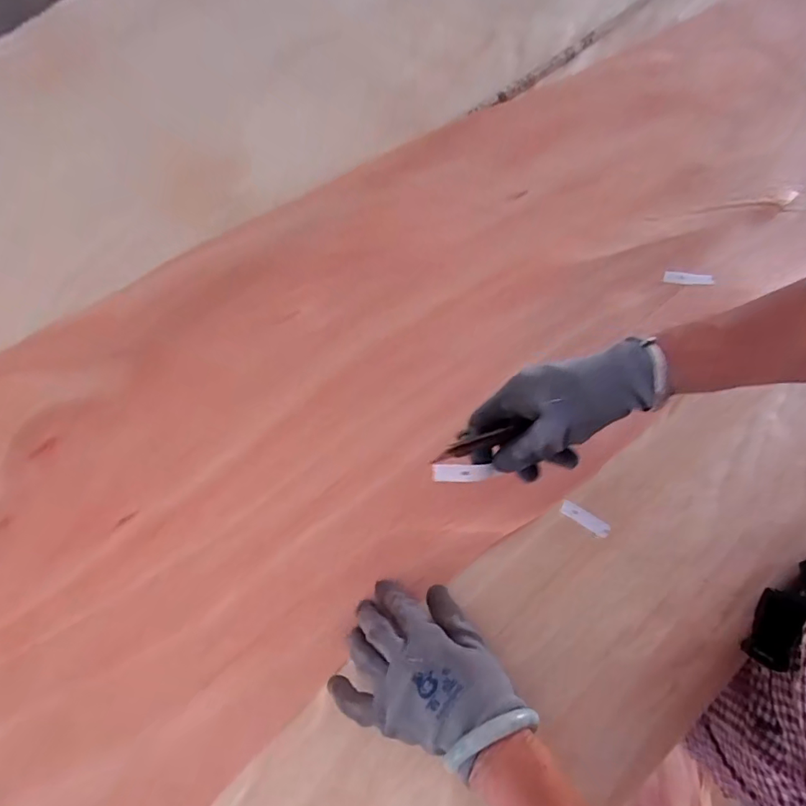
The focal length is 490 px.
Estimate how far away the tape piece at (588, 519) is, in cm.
44.7
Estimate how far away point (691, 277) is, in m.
0.521
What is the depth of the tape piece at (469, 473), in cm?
37.4
